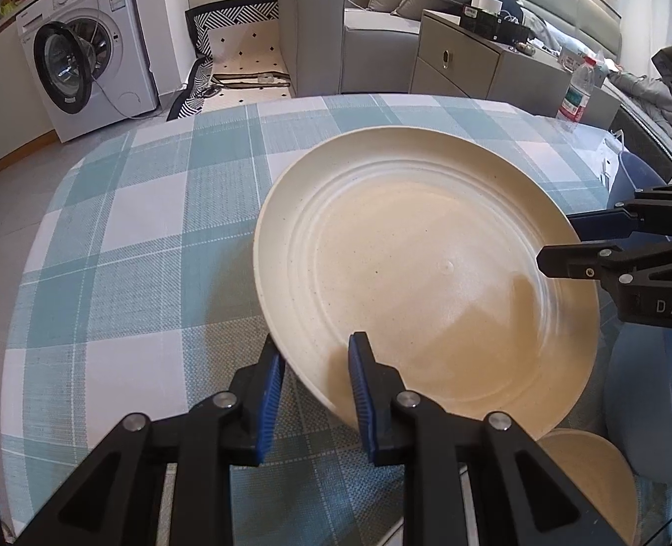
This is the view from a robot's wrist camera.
the surface at [430, 44] depth value:
74 cm
depth reading for the surface at [451, 206]:
18 cm
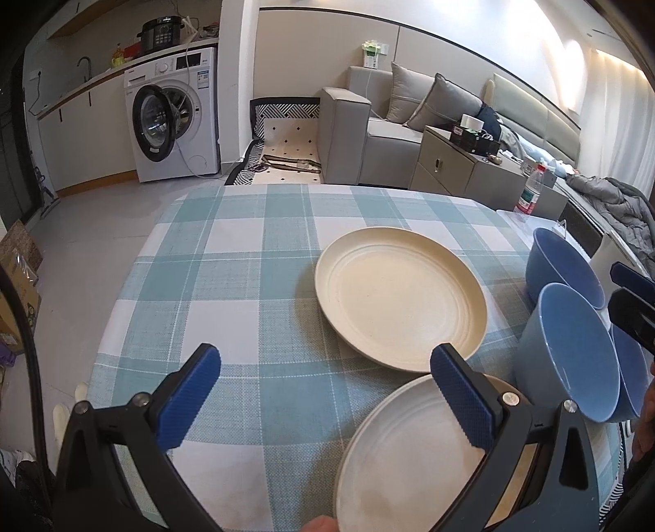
the surface at [414, 294] depth value:
27 cm
depth reading for the surface at [125, 233]:
98 cm
